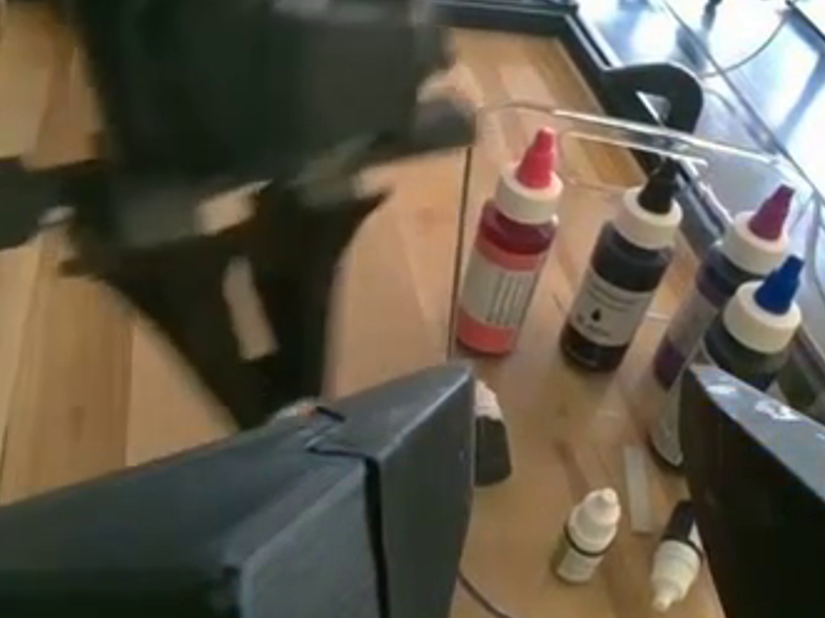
Along the gripper's pointing direction, how far is the fingertip plane from the red-bodied bottle @ (514, 235)? No need to be exact. Answer in a sentence. The red-bodied bottle @ (514, 235) is 25 cm ahead.
In gripper coordinates, how is the white-capped bottle @ (591, 519) offset from the fingertips? No need to be exact. Answer in a sentence. That's 2 cm to the right, 15 cm down and 16 cm forward.
How far is the small dark bottle @ (631, 255) beyond where the jaws currently end, along the gripper axis? No need to be exact. Tell me briefly. 25 cm along the approach axis.
Does the red-bodied bottle @ (514, 235) appear on the left or right relative to the tool tip? Answer in a sentence. I'd say left.
Is the gripper currently to the right of the small dark bottle @ (631, 255), so that it must move left? True or false? False
